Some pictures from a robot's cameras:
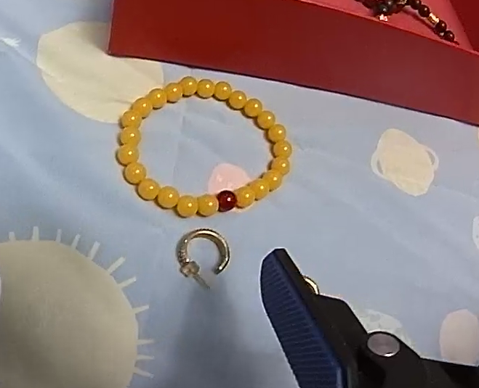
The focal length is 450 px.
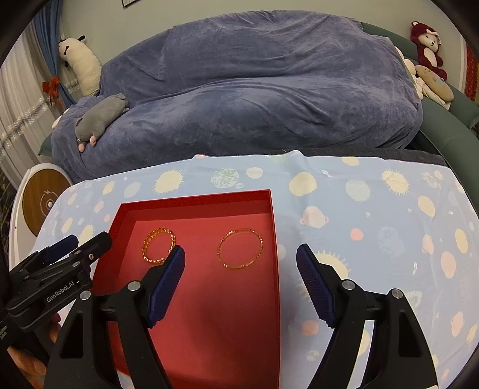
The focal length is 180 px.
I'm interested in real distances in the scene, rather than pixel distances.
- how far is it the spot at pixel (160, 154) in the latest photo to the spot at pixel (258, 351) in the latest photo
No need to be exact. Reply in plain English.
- Close to 839 mm.
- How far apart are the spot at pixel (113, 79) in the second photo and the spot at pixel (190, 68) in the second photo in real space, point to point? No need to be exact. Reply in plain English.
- Looks like 735 mm.
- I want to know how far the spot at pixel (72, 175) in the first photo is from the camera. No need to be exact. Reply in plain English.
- About 148 mm from the camera.
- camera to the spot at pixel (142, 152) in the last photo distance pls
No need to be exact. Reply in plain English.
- Looks like 777 mm.
